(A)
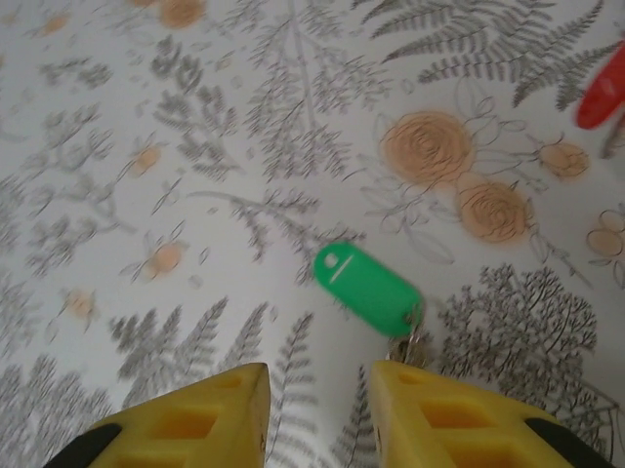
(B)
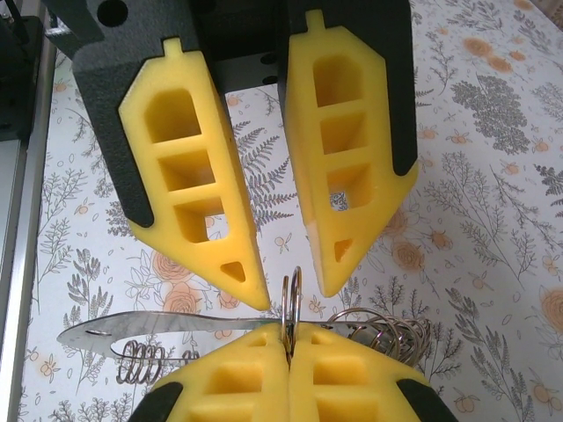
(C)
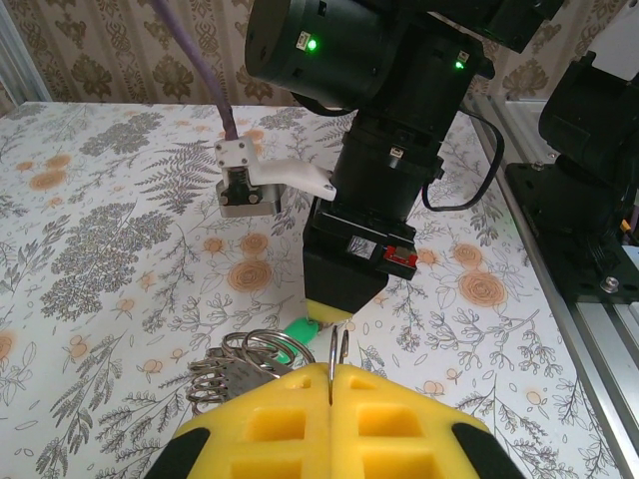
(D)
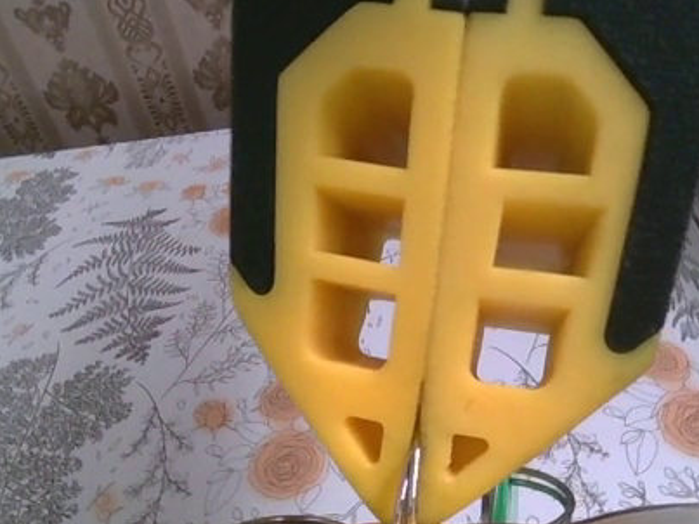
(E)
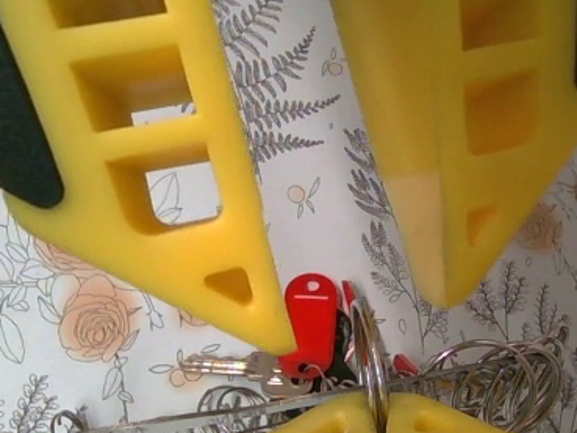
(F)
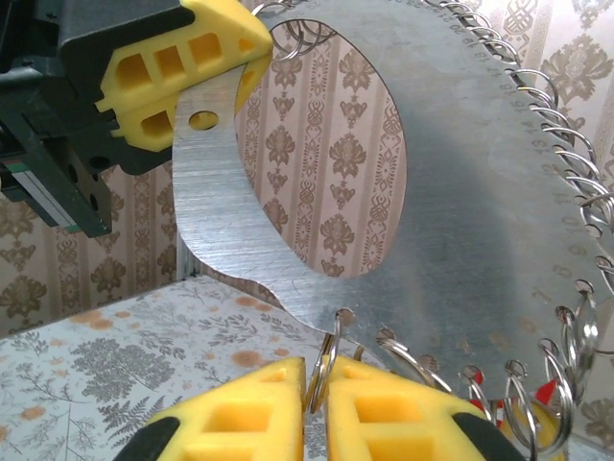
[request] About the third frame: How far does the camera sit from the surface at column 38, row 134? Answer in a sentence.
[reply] The distance from the camera to the surface at column 38, row 134 is 54.8 cm.
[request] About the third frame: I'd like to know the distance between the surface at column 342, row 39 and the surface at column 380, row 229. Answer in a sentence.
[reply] A straight line from the surface at column 342, row 39 to the surface at column 380, row 229 would be 9.8 cm long.
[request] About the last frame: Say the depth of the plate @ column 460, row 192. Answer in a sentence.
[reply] The plate @ column 460, row 192 is at a depth of 10.1 cm.
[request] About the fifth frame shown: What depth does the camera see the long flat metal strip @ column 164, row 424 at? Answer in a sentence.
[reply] Looking through the camera, the long flat metal strip @ column 164, row 424 is about 24.2 cm away.
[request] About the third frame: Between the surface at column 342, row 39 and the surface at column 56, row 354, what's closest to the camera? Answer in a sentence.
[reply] When the surface at column 342, row 39 and the surface at column 56, row 354 are compared by distance to the camera, the closer is the surface at column 342, row 39.
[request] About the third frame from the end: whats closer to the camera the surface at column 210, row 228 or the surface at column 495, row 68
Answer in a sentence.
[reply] Of the surface at column 210, row 228 and the surface at column 495, row 68, the lower depth value goes to the surface at column 495, row 68.
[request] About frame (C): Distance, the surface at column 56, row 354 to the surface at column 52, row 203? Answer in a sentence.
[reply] As the crow flies, the surface at column 56, row 354 to the surface at column 52, row 203 is 21.3 cm.
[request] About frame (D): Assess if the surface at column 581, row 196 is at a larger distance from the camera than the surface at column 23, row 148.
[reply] no
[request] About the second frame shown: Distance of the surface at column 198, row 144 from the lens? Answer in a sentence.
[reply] From the lens, the surface at column 198, row 144 is about 7.7 cm away.
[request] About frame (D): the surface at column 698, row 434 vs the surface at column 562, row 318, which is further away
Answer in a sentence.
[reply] Of the surface at column 698, row 434 and the surface at column 562, row 318, the one sitting further away is the surface at column 698, row 434.
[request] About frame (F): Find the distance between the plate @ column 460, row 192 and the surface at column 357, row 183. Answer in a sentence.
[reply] The distance of the plate @ column 460, row 192 from the surface at column 357, row 183 is about 52.0 cm.
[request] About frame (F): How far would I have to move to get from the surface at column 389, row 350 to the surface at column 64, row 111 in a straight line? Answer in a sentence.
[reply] The estimated distance from the surface at column 64, row 111 to the surface at column 389, row 350 is 10.5 cm.
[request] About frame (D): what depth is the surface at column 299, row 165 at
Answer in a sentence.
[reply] The surface at column 299, row 165 sits 8.0 cm from the camera.
